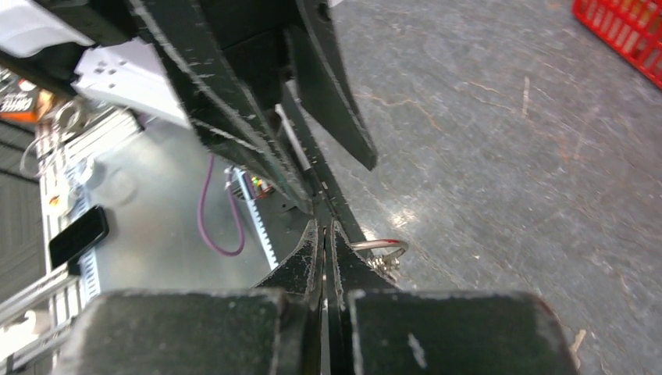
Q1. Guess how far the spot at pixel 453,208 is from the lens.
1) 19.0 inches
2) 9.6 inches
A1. 1

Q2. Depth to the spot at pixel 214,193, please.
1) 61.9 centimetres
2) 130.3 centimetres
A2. 1

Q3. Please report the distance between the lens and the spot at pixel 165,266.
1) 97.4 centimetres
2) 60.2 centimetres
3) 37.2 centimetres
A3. 2

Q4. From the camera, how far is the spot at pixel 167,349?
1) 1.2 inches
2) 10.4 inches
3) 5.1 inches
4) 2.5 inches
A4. 1

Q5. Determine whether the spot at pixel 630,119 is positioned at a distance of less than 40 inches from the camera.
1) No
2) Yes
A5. 2

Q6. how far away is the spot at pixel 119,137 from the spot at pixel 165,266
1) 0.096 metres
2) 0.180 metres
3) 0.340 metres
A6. 3

